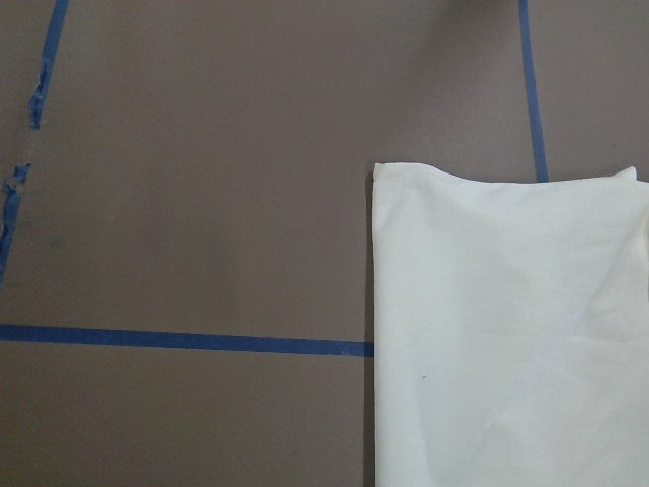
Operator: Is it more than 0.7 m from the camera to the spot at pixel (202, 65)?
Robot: no
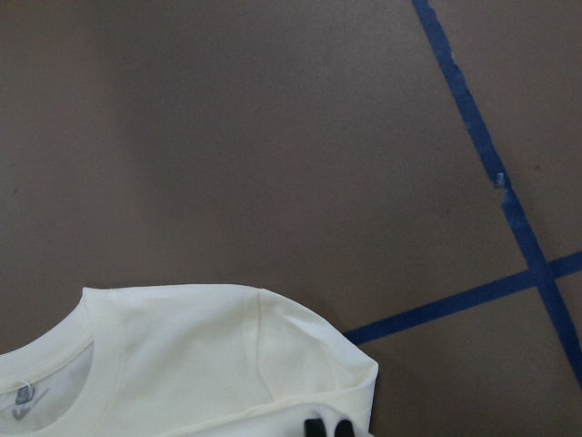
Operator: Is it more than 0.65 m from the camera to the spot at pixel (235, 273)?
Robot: no
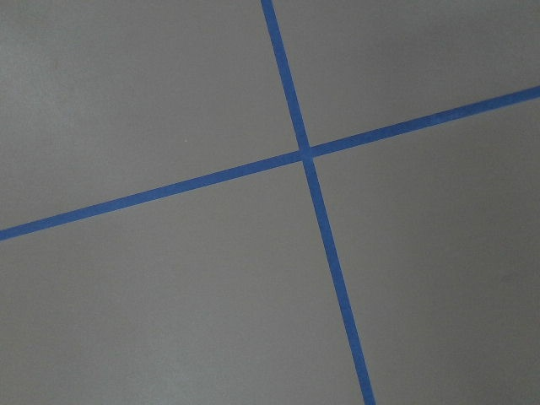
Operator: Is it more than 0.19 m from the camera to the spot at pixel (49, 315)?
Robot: yes
